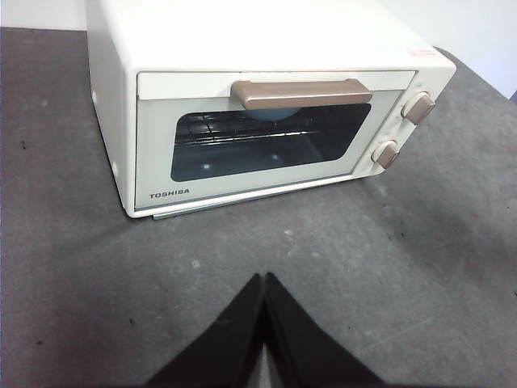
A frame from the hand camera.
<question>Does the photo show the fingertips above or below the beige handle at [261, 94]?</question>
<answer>below</answer>
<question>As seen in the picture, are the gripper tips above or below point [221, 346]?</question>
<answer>above</answer>
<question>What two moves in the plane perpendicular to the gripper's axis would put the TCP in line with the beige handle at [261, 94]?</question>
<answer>left: 0.4 cm, then up: 4.3 cm</answer>
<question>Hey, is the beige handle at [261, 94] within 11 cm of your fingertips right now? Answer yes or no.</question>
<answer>no</answer>
